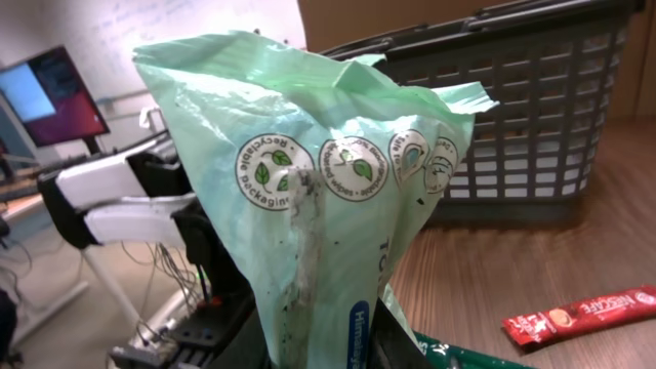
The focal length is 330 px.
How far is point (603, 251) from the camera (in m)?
0.40
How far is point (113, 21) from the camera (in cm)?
291.6
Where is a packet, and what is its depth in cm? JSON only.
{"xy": [322, 150], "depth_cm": 6.7}
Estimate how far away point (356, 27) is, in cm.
82.5
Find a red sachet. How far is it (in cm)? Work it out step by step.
Position in the image: (588, 316)
Edge pixels: (578, 301), (585, 332)
Size in the image = sqrt((585 - 578)^2 + (332 - 301)^2) = 32 px
Physical size ≈ 3.0 cm
Depth = focal length * physical size / size in the image = 330 * 3.0 / 32 = 30.9 cm
